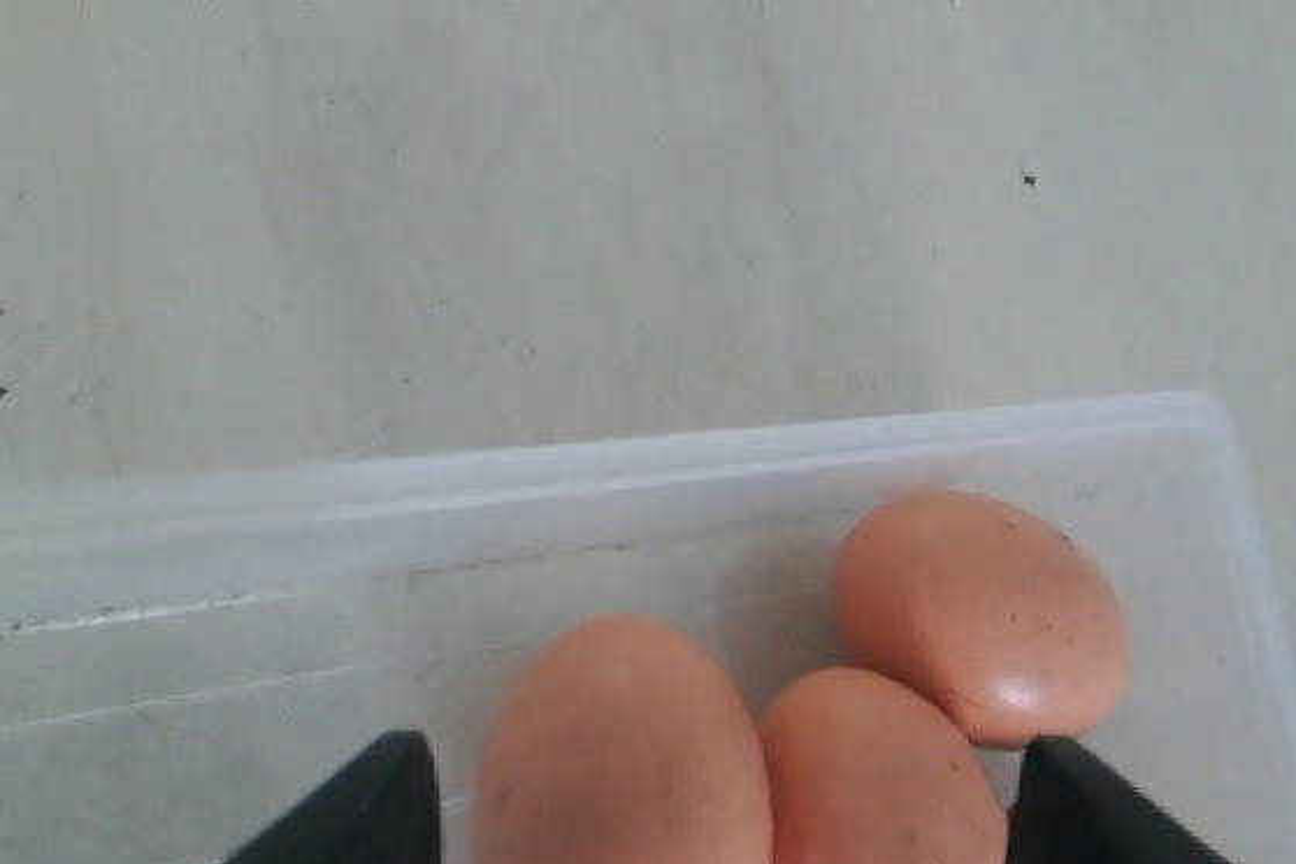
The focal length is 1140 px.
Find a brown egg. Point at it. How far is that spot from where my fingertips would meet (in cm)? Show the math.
Where the fingertips would meet: at (733, 810), depth ≈ 12.0 cm
Brown egg: at (621, 800), depth ≈ 14.5 cm
Ahead = object depth - fingertip depth = 14.5 - 12.0 = 2.5 cm
Right of the fingertips ≈ -1.4 cm
Down from the fingertips ≈ 0.5 cm
Distance = √(ahead² + right² + down²) = √(2.5² + (-1.4)² + 0.5²) = 2.9 cm
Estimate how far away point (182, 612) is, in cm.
17.0
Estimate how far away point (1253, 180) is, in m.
0.317
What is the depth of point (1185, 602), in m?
0.269
